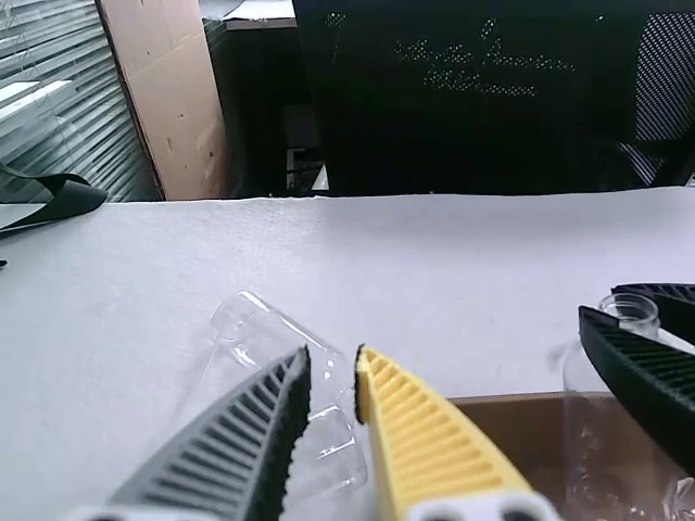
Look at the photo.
Which of the surface at 75,129 and the surface at 12,241 is the camera farther from? That would be the surface at 75,129.
depth of the surface at 88,338
No need to be exact. Roughly 328 mm.
Along the viewing direction, how far away is the surface at 420,22? No need to be exact. Approximately 438 mm.
I'm wondering how far the surface at 51,144 is from the surface at 75,129. No need to be exact. Best guess: 63 mm.
How far into the scene is the surface at 26,315, counting from the camera? No need to be exact. Maybe 349 mm.
